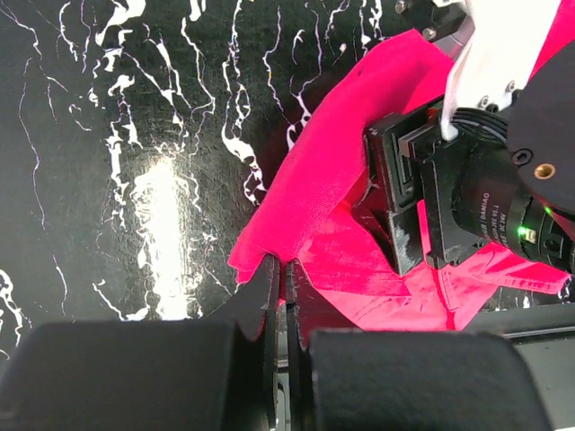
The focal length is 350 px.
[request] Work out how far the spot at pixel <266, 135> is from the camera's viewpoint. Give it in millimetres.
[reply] 297 mm
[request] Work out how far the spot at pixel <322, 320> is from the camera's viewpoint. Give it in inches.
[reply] 3.1 in
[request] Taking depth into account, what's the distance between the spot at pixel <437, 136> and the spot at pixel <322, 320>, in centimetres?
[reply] 12.0 cm
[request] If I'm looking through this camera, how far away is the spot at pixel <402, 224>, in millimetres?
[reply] 200 mm
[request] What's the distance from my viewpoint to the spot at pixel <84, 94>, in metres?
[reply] 0.269 m
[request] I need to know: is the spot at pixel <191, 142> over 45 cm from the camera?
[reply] no
